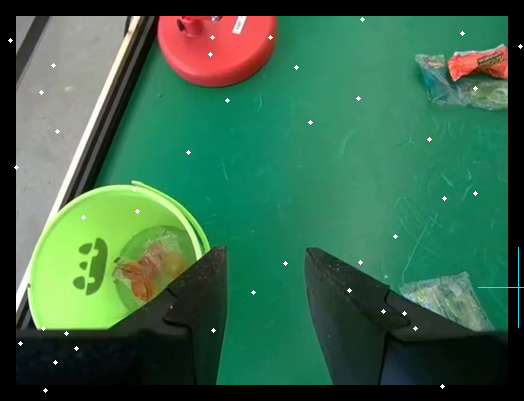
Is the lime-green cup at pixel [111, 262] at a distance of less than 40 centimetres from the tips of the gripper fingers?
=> Yes
